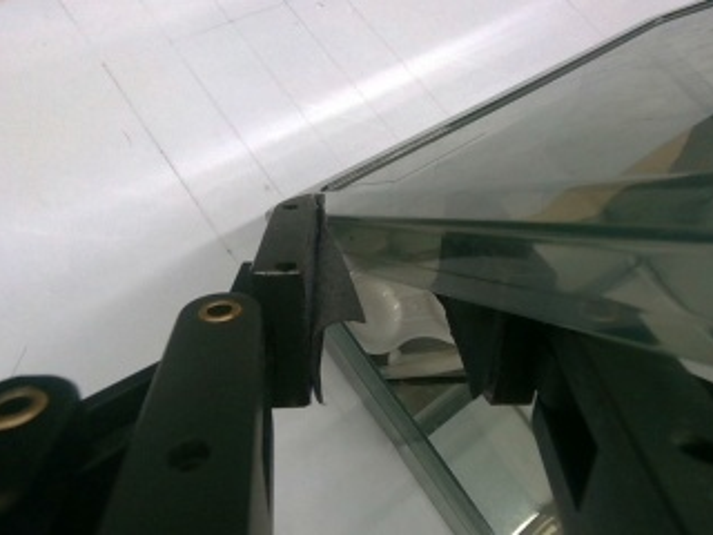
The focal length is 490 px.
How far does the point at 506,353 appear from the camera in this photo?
87 millimetres

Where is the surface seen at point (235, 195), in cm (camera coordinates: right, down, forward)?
(-4.8, -2.9, 19.3)

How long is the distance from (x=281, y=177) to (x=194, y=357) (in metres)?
0.14

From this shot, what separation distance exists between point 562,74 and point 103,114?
8.80 inches

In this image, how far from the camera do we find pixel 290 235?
10.1 cm

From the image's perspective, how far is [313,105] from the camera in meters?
0.22

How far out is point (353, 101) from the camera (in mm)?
222

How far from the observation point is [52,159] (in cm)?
18.4

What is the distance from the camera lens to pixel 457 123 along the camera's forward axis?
0.23 m

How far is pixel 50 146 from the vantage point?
0.19 metres

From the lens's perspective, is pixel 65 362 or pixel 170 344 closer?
pixel 170 344

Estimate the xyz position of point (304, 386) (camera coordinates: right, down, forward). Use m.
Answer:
(-0.009, 0.022, 0.087)

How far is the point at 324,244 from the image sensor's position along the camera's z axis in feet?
0.40

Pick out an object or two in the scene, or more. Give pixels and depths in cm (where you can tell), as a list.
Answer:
- lid (602, 146)
- thin side wall (388, 431): 16.6 cm

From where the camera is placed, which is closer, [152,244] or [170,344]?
[170,344]

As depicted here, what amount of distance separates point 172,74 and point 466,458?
19.6cm

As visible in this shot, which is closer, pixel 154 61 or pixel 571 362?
pixel 571 362

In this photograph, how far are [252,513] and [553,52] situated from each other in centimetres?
28.1
